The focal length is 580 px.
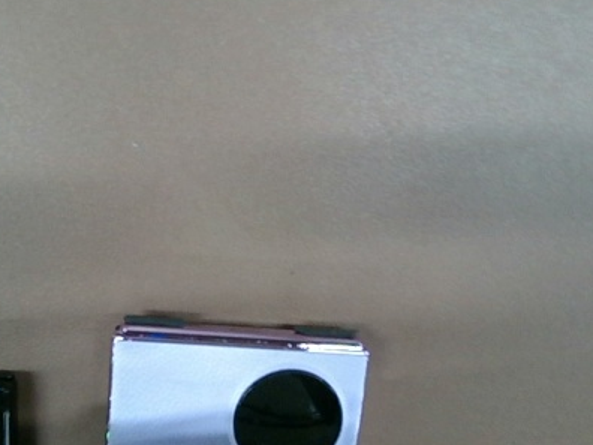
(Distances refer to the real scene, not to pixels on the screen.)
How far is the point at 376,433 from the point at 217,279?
0.243 ft

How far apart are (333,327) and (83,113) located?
0.10m

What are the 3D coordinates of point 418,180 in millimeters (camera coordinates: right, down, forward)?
(37, -13, 181)

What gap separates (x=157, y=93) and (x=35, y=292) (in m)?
0.07

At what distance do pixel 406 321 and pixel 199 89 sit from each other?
0.10m

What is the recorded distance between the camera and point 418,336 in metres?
0.19

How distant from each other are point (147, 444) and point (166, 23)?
4.73 inches

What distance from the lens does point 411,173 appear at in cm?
18.0

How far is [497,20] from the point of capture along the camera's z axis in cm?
17.9

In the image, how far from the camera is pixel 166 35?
0.16m

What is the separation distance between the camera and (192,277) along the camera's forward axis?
0.567 ft

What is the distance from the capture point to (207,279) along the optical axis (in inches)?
6.84

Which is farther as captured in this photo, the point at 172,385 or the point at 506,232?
the point at 506,232

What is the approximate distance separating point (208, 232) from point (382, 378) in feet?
0.24

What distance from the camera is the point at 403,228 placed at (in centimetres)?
18.2

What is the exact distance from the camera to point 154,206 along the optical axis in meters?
0.17

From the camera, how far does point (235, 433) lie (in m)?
0.17

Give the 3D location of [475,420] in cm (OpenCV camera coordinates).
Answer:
(5.9, 6.6, 19.5)

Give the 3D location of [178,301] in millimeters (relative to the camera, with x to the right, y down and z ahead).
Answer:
(-36, 24, 173)

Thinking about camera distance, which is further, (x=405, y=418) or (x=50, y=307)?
(x=405, y=418)
